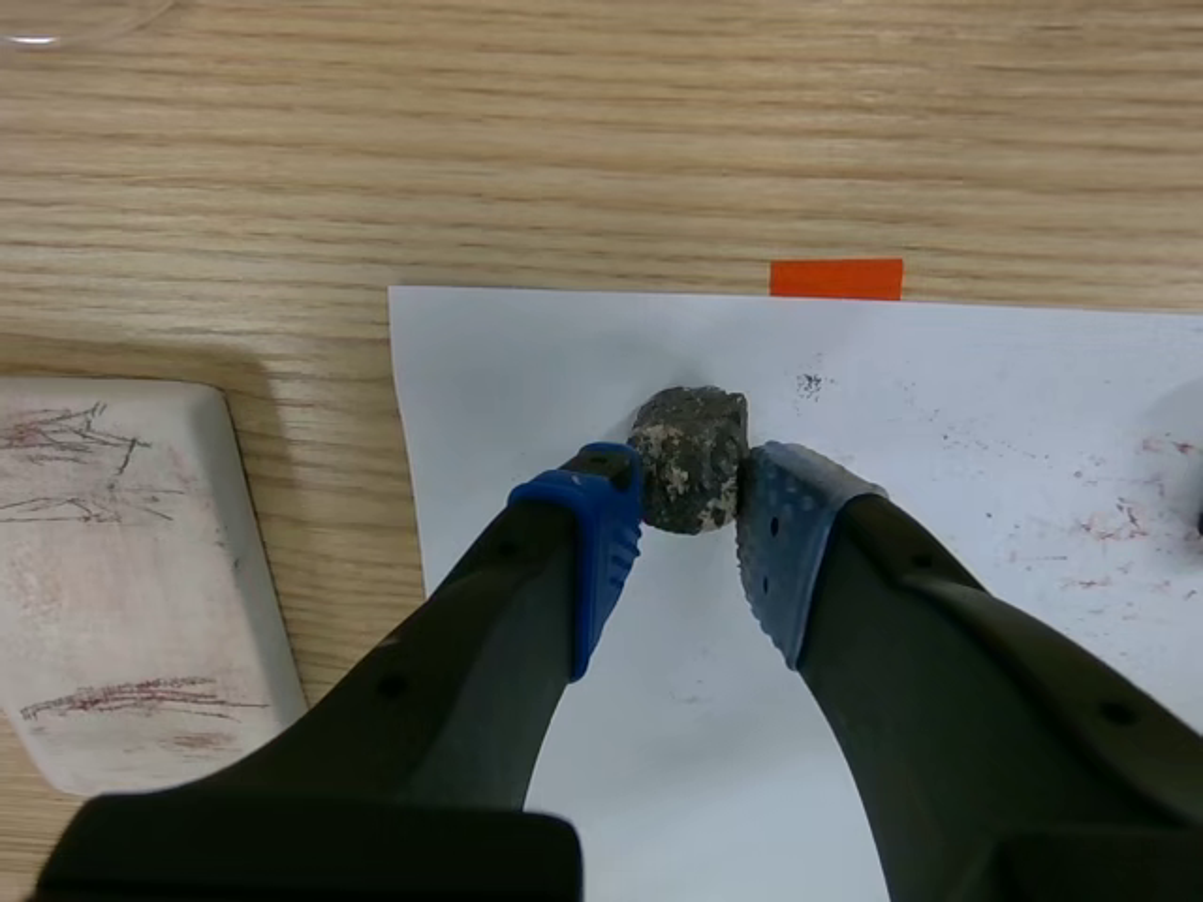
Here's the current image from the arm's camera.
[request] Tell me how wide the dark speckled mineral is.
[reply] around 1.9 cm
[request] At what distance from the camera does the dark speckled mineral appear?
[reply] around 13.3 cm
